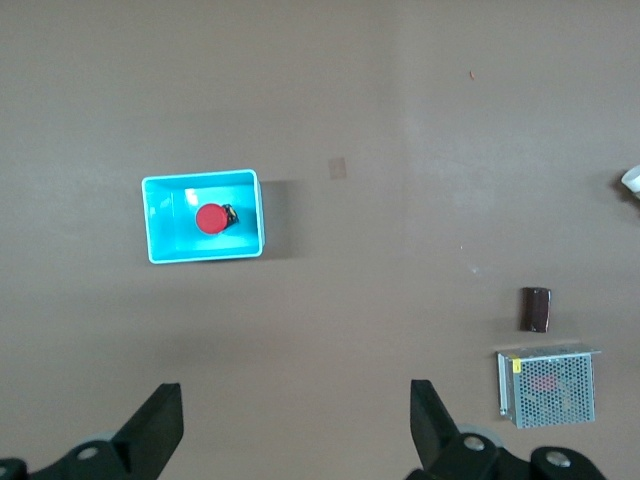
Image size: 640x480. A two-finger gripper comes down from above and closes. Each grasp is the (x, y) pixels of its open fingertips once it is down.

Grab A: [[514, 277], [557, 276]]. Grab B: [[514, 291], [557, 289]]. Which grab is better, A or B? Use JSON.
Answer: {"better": "B", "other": "misses"}

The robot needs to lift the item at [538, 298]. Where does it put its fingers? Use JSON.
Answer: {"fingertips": [[517, 305], [553, 311]]}

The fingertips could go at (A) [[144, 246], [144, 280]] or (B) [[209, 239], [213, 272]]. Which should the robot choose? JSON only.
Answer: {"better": "B", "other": "misses"}

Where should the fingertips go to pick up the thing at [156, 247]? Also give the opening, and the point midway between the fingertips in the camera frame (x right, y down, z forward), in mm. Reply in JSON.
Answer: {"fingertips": [[205, 168], [207, 189]], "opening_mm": 28, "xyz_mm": [-153, -86, 509]}

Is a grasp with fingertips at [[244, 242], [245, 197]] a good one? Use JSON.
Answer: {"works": false, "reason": "slips"}

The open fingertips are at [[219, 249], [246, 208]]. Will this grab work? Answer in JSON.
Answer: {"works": false, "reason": "slips"}

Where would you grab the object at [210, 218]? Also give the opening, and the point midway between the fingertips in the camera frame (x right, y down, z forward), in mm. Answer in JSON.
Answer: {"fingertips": [[217, 241], [218, 196]], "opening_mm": 59, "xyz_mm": [-136, -32, 503]}

